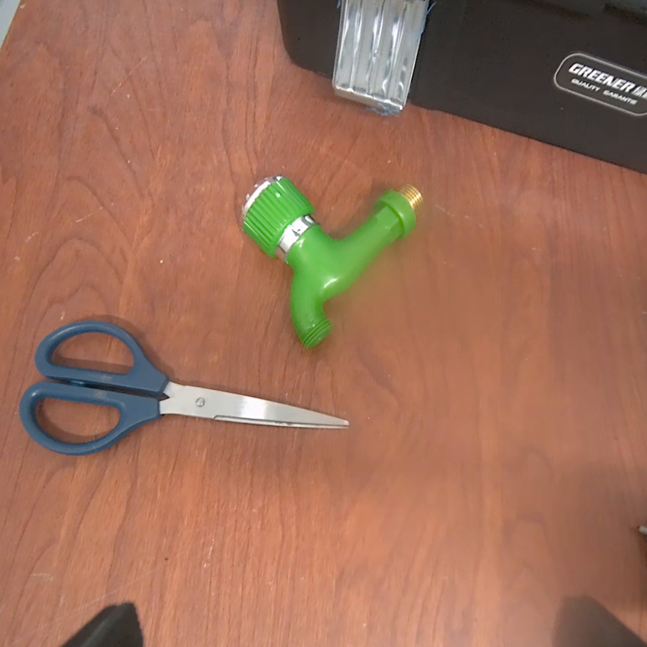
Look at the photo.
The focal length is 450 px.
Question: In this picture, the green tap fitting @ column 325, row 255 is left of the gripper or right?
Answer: left

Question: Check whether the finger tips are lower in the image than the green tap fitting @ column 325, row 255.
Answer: yes

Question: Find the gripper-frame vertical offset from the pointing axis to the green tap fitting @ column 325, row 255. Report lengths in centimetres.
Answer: up by 2.6

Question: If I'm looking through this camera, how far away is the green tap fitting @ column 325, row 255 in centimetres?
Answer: 24.4

